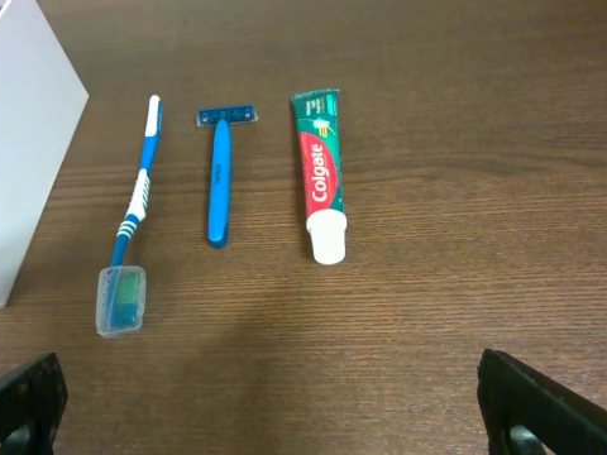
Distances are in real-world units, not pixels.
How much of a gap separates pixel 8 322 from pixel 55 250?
49 millimetres

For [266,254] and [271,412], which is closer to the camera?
[271,412]

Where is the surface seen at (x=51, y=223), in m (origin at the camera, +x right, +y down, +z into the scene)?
(-0.165, -0.003, 0.252)

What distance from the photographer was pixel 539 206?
0.244 metres

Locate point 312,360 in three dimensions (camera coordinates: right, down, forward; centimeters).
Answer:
(0.4, 6.4, 19.8)

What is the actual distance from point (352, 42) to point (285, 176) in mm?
155

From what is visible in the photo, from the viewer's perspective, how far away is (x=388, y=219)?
0.243 metres

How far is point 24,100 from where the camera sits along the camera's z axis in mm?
244

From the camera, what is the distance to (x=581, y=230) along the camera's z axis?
0.234 m

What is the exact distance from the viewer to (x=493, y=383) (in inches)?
3.44

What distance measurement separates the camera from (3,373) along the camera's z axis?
19.8 cm

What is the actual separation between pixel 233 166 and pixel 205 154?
24 millimetres

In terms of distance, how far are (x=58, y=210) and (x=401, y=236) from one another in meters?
0.219

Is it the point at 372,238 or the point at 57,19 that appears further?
the point at 57,19

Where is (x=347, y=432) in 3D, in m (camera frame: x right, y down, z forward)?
(0.019, 0.089, 0.181)

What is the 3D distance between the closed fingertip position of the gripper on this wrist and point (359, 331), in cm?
11.9

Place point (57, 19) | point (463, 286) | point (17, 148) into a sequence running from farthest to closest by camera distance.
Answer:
1. point (57, 19)
2. point (17, 148)
3. point (463, 286)

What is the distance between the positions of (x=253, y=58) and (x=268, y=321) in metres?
0.234

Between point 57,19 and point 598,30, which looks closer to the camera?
point 598,30

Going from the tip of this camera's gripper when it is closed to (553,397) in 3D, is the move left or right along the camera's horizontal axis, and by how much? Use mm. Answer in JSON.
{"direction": "right", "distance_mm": 52}

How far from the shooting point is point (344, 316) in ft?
0.692

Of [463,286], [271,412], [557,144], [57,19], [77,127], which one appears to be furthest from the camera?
[57,19]

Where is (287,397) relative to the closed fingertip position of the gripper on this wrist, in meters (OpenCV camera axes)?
(0.003, 0.044, 0.095)

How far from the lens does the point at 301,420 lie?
0.184 metres

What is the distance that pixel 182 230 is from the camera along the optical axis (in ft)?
0.802

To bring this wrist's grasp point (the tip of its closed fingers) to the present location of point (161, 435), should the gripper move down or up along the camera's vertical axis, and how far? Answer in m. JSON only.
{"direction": "down", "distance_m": 0.060}

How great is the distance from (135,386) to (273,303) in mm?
79
